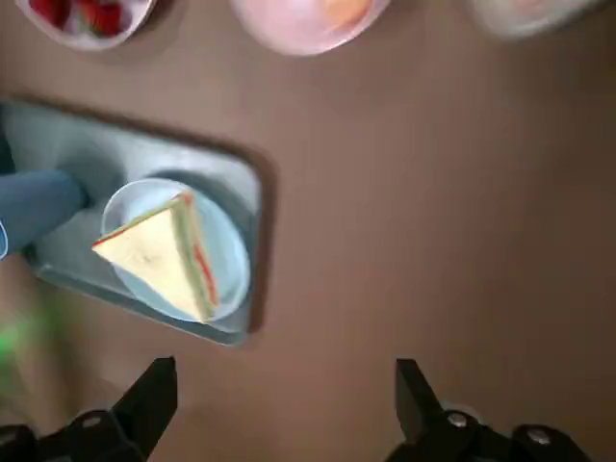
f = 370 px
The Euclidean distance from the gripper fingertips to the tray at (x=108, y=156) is 0.356 meters.
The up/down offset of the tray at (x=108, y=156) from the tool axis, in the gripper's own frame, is 0.108 meters up.
